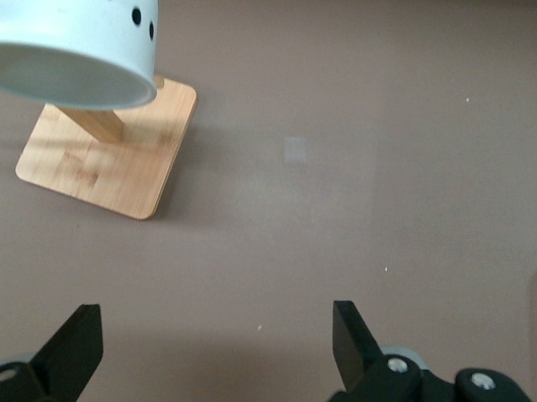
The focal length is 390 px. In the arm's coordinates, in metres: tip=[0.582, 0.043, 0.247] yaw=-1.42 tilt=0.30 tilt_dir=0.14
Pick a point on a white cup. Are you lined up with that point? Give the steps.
White cup: at (57, 29)
Going straight down, the gripper lands at: (234, 273)
Error right in the image ≈ -0.066 m
Error up in the image ≈ 0.114 m
Image right, in the arm's axes = (cos(yaw), sin(yaw)) = (cos(-1.42), sin(-1.42)) = (0.150, -0.989)
Image up, in the arm's axes = (-sin(yaw), cos(yaw)) = (0.989, 0.150)
Move = error right * image right + error up * image up = -0.066 * (0.150, -0.989) + 0.114 * (0.989, 0.150) = (0.103, 0.082) m
Target = tip + move = (0.582, 0.043) + (0.103, 0.082) = (0.685, 0.125) m
Distance to move = sqrt(0.103^2 + 0.082^2) = 0.132 m
Lined up (within 0.02 m)? 0.132 >= 0.02, so no
